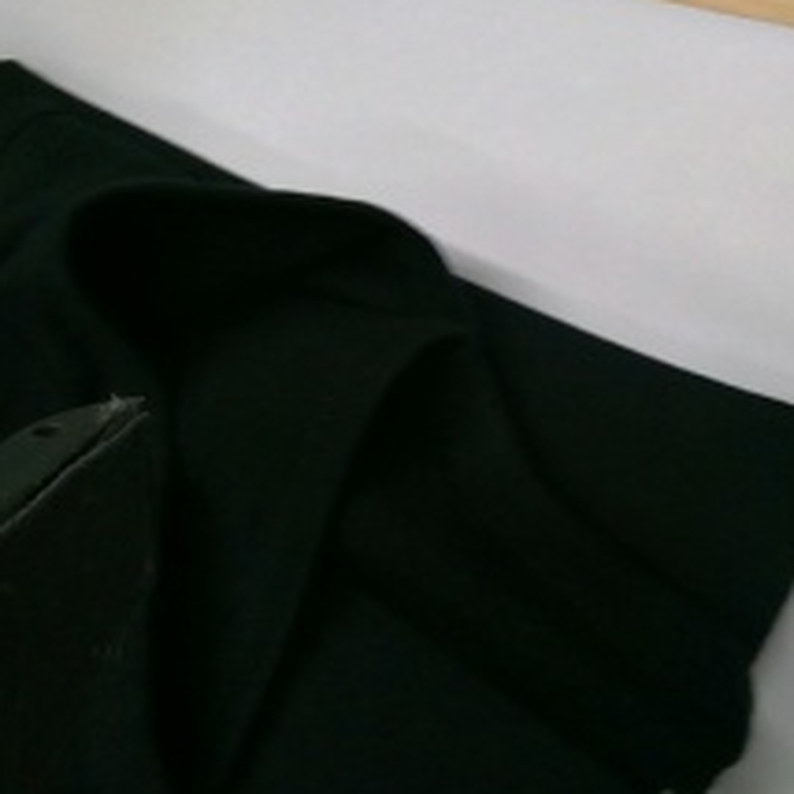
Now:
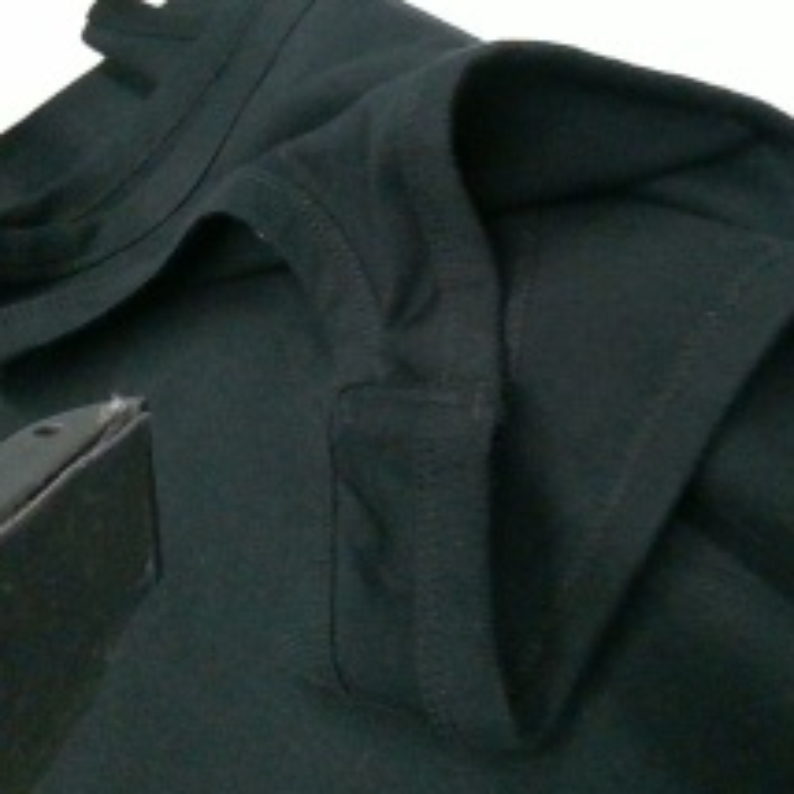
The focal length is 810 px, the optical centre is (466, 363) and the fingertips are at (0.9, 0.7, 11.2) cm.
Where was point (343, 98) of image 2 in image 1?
[20, 235]
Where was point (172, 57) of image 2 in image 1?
out of view
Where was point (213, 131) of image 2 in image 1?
out of view
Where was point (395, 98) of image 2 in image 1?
[38, 242]
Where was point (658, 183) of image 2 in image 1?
[309, 279]
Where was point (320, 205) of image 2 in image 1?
[12, 338]
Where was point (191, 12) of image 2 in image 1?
out of view
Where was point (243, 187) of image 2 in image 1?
out of view
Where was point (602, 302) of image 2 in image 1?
[253, 395]
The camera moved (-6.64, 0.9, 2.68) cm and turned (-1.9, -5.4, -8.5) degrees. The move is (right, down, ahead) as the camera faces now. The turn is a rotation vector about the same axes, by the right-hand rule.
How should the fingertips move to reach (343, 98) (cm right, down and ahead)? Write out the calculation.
In image 1: (20, 235)
Lens distortion: small
With the camera's turn undone = (20, 235) rotated by (1.9, 5.4, 8.5) degrees = (136, 157)
Disparity in x = 136 - 343 = -207 px
Pixels from centre = 136 - 466 = -330 px
Depth = (focal length · move right - pixels from centre · move ahead) / disparity = (810 · (-6.64) - (-330) · 2.68) / (-207) = (-5378.4 - (-884.4)) / (-207) = -4494 / (-207) = 21.7 cm
Right of the camera = (x - centre x) · depth / focal length = (343 - 466) · 21.7 / 810 = -3.3 cm
Down from the camera = (y - centre y) · depth / focal length = (98 - 363) · 21.7 / 810 = -7.1 cm
From the fingertips = (right, down, depth) - fingertips = (-3.3, -7.1, 21.7) - (0.9, 0.7, 11.2) = (-4.2, -7.8, 10.5) cm
Between the fingers? no
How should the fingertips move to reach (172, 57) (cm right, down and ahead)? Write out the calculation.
In image 1: out of view, so can't triangulate
Depth ≈ 29.8 cm
Right of the camera = (x - centre x) · depth / focal length = (172 - 466) · 29.8 / 810 = -10.8 cm
Down from the camera = (y - centre y) · depth / focal length = (57 - 363) · 29.8 / 810 = -11.3 cm
From the fingertips = (right, down, depth) - fingertips = (-10.8, -11.3, 29.8) - (0.9, 0.7, 11.2) = (-11.7, -12.0, 18.6) cm
Between the fingers? no
